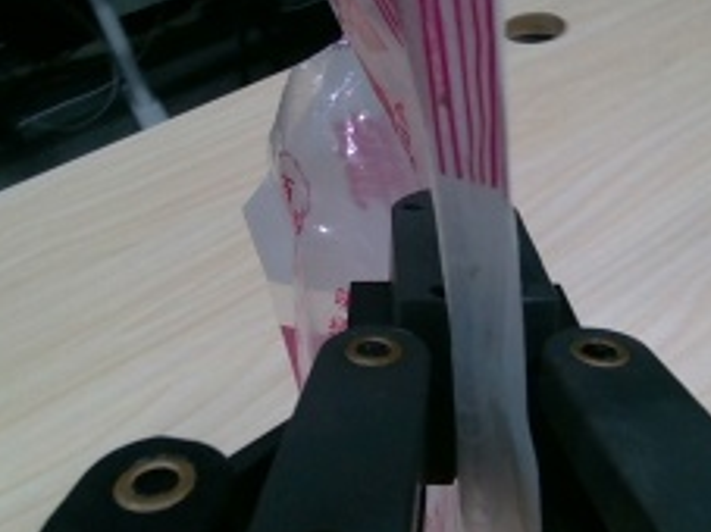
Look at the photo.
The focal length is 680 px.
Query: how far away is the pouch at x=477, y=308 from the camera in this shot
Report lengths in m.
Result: roughly 0.073 metres
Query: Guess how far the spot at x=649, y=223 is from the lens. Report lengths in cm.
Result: roughly 34.0 centimetres
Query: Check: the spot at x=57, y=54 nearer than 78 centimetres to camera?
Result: no
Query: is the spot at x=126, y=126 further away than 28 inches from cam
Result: yes
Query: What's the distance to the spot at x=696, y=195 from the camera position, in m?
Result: roughly 0.349 metres
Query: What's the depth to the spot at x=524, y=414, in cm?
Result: roughly 7.2 centimetres
